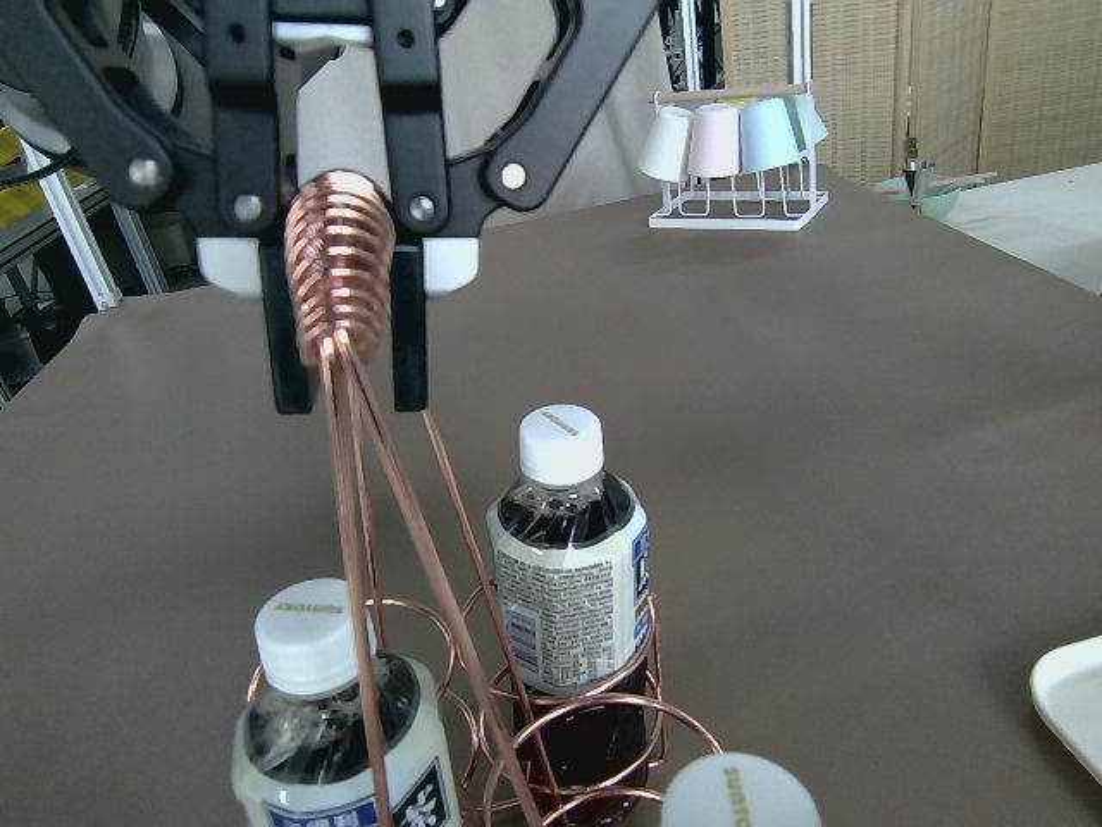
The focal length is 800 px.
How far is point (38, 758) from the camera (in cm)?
47.8
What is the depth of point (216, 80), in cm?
14.5
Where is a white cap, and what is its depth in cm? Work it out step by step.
Pixel: (560, 435)
Edge pixels: (521, 447), (602, 442)
Apparent span = √((602 − 521)² + (447 − 442)²) = 81 px
Real span ≈ 2.9 cm
Depth = focal length × real span ÷ apparent span = 800 × 2.9 ÷ 81 = 28.6 cm
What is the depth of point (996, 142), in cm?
201.3
